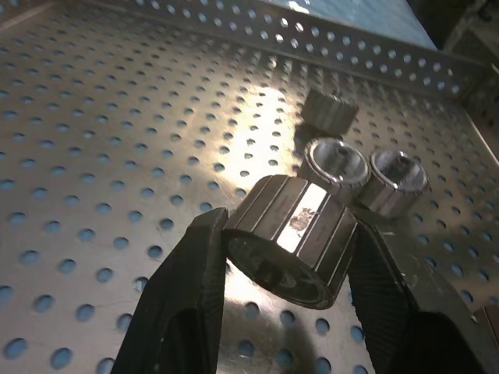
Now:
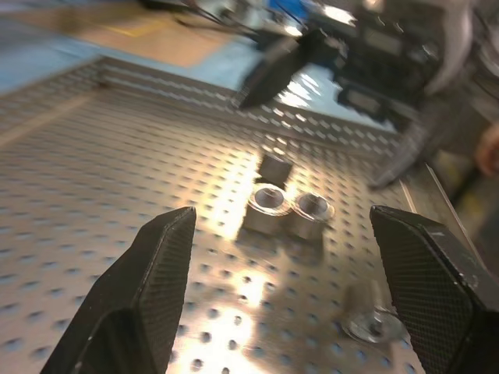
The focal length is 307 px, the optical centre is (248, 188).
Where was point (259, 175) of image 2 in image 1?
[301, 120]
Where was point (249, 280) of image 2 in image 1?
hidden
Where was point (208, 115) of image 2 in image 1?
[219, 37]
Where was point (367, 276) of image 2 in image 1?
[478, 271]
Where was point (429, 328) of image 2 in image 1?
on the gripper
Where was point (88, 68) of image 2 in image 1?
out of view
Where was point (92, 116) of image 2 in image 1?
[55, 36]
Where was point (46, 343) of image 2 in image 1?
out of view
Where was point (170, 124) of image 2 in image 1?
[169, 49]
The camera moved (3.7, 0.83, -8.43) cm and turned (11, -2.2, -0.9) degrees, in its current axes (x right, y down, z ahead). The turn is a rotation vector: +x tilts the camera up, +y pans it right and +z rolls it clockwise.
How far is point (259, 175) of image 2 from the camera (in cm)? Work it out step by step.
In image 1: (301, 120)
Lens distortion: small
Corrected for the turn = (301, 120) rotated by (-11, 2.2, 0.9) degrees = (312, 181)
Shift in x = 312 − 259 = 53 px
Pixels from centre = 312 − 248 = 64 px
Depth = (focal length × move right − pixels from centre × move ahead) / shift = (307 × 3.7 − 64 × (-8.43)) / 53 = (1135.9 − (-539.52)) / 53 = 1675.42 / 53 = 31.6 cm
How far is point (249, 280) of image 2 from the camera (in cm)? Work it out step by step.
In image 1: hidden, so can't triangulate
Depth by eye ≈ 20.7 cm
